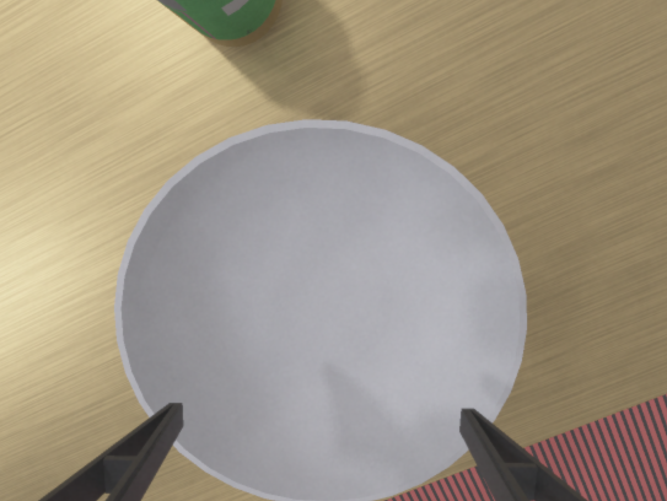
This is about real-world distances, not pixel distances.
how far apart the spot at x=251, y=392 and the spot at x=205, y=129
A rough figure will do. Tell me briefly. Around 13 centimetres, point to point.
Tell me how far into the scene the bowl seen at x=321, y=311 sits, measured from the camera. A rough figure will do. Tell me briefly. Somewhere near 24 centimetres.
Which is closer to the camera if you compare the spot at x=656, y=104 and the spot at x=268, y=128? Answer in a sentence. The spot at x=268, y=128 is closer to the camera.
